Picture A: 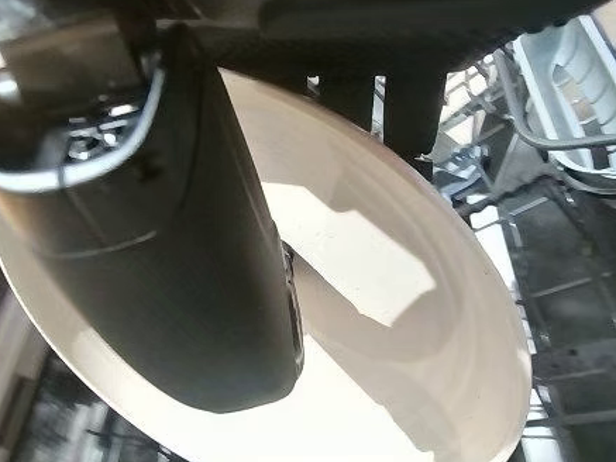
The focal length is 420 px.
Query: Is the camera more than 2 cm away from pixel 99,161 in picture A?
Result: Yes.
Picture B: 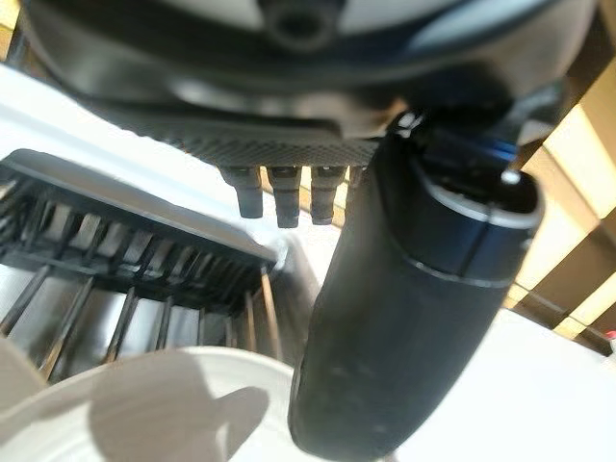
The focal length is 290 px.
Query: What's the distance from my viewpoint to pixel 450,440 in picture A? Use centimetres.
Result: 15.4 cm.
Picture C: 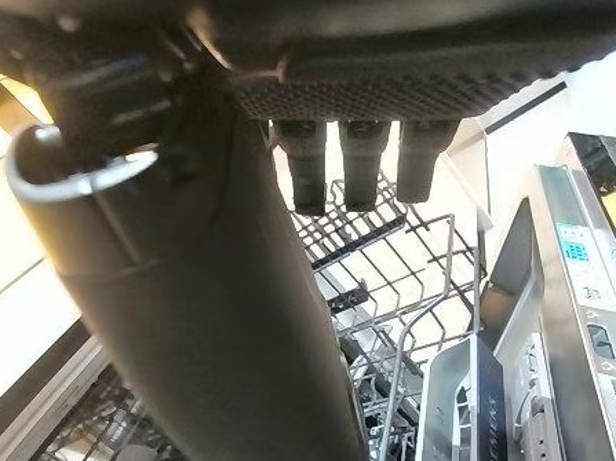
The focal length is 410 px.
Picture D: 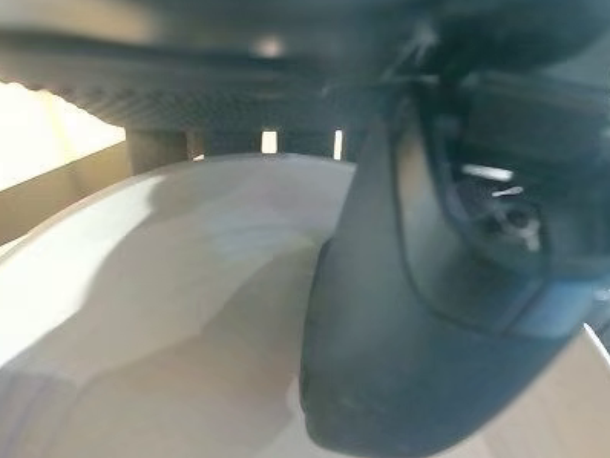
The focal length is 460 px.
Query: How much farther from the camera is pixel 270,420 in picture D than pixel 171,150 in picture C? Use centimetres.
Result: 5.4 cm.
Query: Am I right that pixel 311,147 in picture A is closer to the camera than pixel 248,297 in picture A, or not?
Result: No.
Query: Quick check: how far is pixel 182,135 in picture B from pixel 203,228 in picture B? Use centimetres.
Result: 23.5 cm.
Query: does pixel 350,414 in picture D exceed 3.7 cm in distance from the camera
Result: Yes.
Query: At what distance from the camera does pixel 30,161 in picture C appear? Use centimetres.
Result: 5.4 cm.
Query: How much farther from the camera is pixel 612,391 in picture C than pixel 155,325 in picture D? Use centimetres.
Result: 10.9 cm.
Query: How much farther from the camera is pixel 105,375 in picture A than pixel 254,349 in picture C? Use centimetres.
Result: 12.9 cm.
